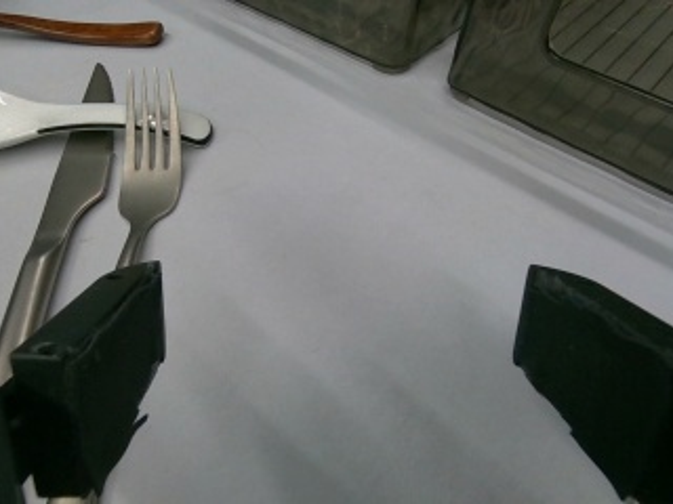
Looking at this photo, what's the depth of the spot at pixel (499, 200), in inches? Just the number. 6.8
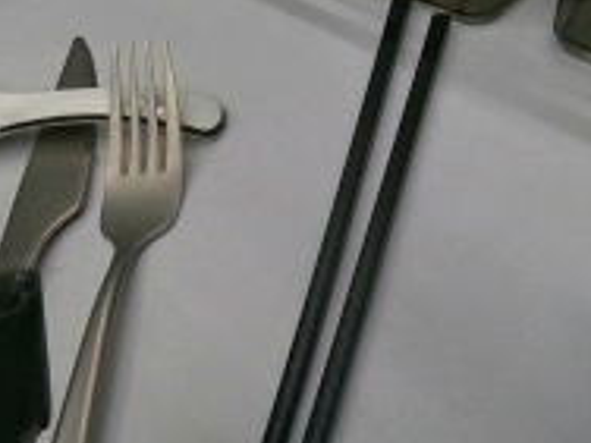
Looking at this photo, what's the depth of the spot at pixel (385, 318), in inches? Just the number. 6.2
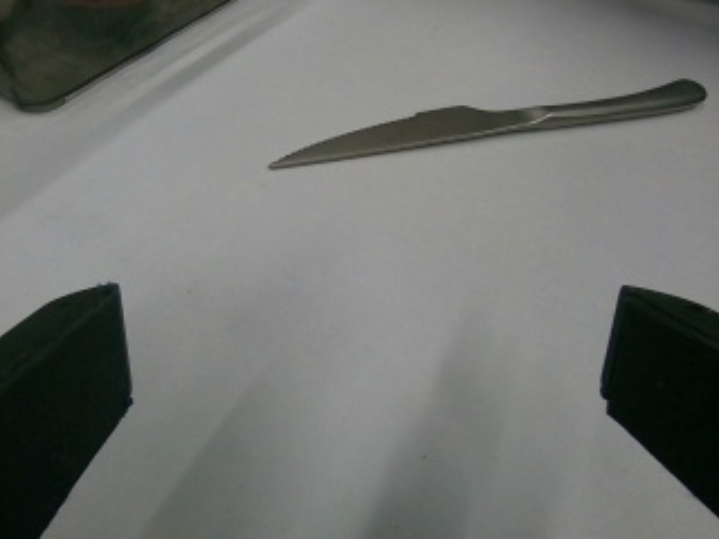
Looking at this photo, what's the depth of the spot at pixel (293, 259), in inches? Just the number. 6.3
